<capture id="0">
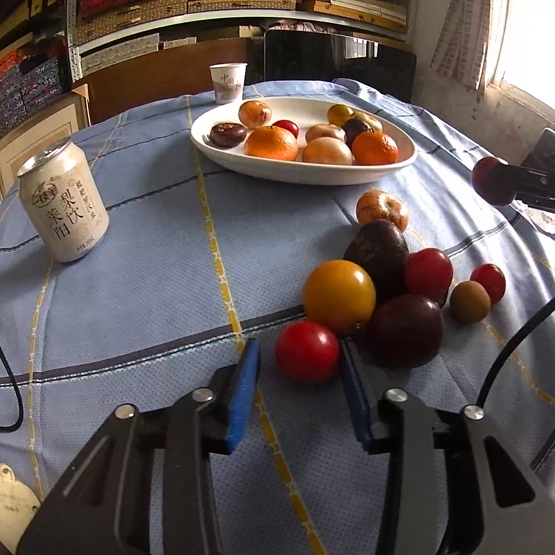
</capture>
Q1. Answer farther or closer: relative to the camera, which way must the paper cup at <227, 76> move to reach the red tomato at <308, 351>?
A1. closer

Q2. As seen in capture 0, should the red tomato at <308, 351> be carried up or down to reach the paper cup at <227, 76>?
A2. up

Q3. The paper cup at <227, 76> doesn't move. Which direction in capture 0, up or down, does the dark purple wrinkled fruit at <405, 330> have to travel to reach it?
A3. up

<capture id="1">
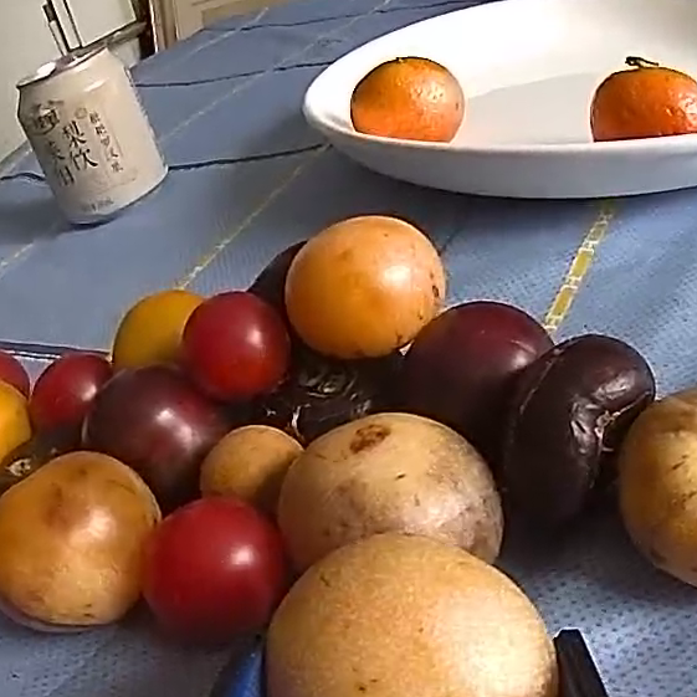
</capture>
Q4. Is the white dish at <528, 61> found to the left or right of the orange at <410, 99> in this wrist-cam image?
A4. right

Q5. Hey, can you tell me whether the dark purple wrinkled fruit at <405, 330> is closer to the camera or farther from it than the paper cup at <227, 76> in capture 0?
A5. closer

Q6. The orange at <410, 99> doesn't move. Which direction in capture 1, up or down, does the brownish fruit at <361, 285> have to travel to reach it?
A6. up

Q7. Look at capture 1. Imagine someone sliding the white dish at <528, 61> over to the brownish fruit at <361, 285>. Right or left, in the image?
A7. left

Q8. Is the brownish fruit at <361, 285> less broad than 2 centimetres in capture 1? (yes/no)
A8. no

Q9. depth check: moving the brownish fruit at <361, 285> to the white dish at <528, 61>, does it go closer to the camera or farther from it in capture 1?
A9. farther

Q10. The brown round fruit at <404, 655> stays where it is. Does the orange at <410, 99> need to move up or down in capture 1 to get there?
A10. down

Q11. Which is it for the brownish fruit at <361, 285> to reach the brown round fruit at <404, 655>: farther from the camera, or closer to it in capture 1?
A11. closer

